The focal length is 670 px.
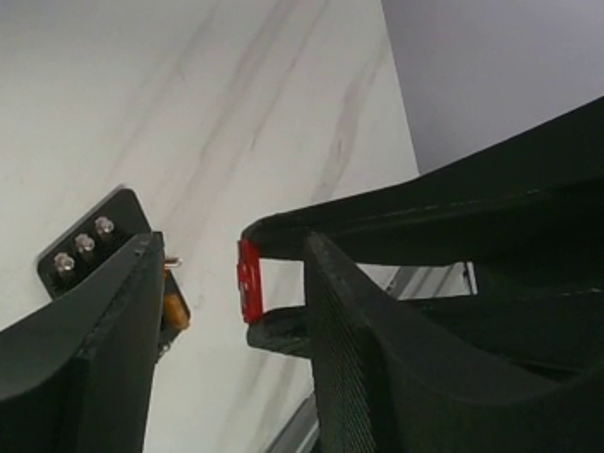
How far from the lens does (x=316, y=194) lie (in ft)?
1.727

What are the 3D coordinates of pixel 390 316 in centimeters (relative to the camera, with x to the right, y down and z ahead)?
(1.2, 1.2, 9.8)

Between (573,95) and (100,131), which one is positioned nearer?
(100,131)

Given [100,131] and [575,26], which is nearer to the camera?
[100,131]

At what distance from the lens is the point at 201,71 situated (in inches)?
15.94

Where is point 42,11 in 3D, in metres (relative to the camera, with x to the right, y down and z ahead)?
(-0.122, -0.101, 0.297)

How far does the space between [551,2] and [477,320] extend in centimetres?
60.0

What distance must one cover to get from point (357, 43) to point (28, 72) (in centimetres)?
38.3

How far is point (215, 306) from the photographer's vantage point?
1.330 ft

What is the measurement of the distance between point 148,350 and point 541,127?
4.00 inches

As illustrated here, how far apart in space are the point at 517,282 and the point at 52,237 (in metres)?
0.202

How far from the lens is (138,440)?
0.127 metres

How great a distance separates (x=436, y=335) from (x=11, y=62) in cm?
25.5

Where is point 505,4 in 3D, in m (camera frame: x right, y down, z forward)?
(0.203, -0.224, 0.677)

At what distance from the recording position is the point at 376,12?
662 millimetres

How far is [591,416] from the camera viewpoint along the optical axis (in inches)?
1.32

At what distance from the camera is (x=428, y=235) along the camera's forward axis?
177 mm

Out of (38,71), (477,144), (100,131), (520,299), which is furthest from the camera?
(477,144)

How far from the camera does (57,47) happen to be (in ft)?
1.000

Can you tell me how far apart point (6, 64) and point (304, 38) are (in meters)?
0.289

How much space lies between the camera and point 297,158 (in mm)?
504

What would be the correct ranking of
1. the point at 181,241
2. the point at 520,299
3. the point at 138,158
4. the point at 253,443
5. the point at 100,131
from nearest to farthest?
the point at 520,299 → the point at 100,131 → the point at 138,158 → the point at 181,241 → the point at 253,443
